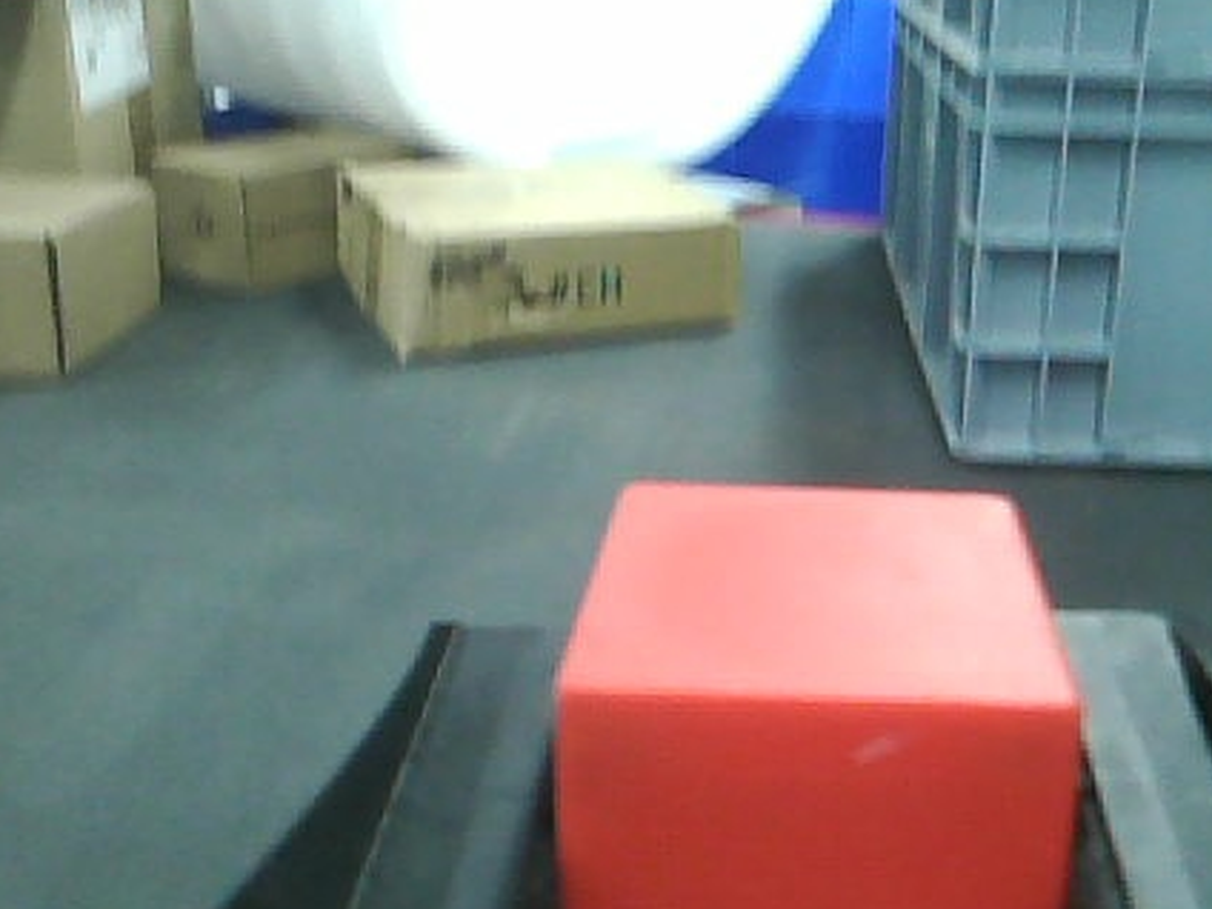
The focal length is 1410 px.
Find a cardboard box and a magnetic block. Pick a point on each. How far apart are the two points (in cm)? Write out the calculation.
Cardboard box: at (10, 272), depth ≈ 88.1 cm
Magnetic block: at (816, 758), depth ≈ 9.1 cm
Gap in the image plane ≈ 49.2 cm
Depth gap = 88.1 − 9.1 = 79.0 cm
Total distance = √(gap in the image plane² + depth gap²) = √(49.2² + 79.0²) = 93.1 cm
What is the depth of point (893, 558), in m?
0.107
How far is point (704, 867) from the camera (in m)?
0.092
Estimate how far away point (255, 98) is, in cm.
129.2
